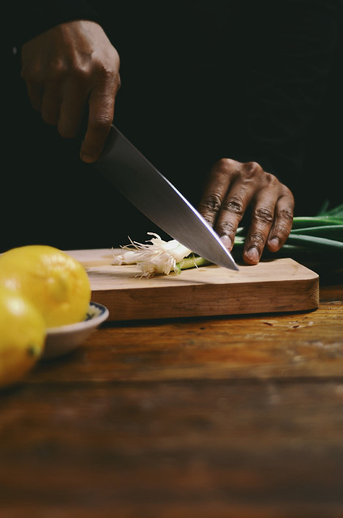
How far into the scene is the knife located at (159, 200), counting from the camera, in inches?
31.3 in

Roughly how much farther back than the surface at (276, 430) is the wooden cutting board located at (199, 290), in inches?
8.3 in

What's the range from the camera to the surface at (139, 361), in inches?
24.5 in

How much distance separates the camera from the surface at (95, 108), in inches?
31.1 in

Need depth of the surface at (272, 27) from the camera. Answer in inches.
42.8 in

